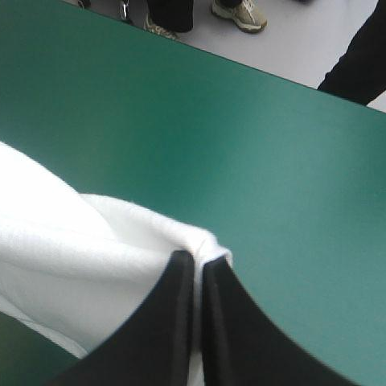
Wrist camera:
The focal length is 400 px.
> So how far away from us is the point at [202, 72] in this picture? In centimetres, please. Format: JSON
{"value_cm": 62.9}
> Give me the range from the camera to the point at [223, 49]. In centimetres, please. Format: JSON
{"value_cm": 177.2}
> Is the point at [184, 134] located more distant from the camera compared to the point at [191, 296]? Format: JSON
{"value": true}
> The point at [252, 43] or the point at [309, 243]: which one is farther away from the camera? Format: JSON
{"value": "point at [252, 43]"}
> Could you estimate how far the point at [381, 190] is from the camera? In centimetres, please. Format: JSON
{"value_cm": 52.9}
